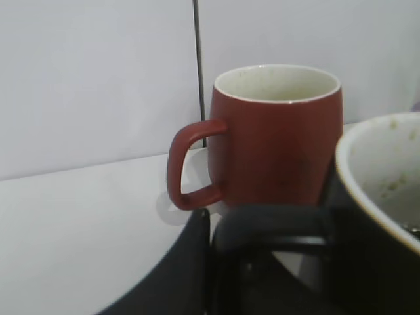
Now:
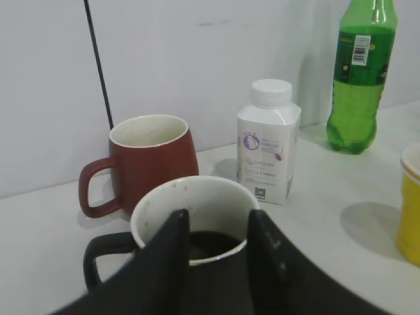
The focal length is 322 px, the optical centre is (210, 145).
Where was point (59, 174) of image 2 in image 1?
[129, 146]
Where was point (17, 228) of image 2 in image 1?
[75, 213]
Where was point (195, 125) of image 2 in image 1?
hidden
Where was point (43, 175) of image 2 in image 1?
[110, 145]
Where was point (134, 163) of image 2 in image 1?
[258, 129]
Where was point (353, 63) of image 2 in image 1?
out of view
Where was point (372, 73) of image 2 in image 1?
out of view
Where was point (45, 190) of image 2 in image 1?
[111, 166]
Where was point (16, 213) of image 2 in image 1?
[74, 192]
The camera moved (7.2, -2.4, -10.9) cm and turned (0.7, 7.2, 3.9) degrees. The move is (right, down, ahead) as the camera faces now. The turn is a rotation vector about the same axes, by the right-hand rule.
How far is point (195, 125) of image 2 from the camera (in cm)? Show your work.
In image 1: hidden, so can't triangulate
Depth ≈ 43.9 cm
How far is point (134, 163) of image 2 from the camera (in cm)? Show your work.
In image 1: (258, 129)
Lens distortion: small
Without the rotation = (258, 129) rotated by (-0.7, -7.2, -3.9) degrees = (216, 131)
Parallax in x = 216 - 134 = 82 px
Pixels from centre = 216 - 210 = 6 px
Depth = (focal length · move right - pixels from centre · move ahead) / parallax = (322 · 7.2 - 6 · (-10.9)) / 82 = (2318.4 - (-65.4)) / 82 = 2383.8 / 82 = 29.1 cm
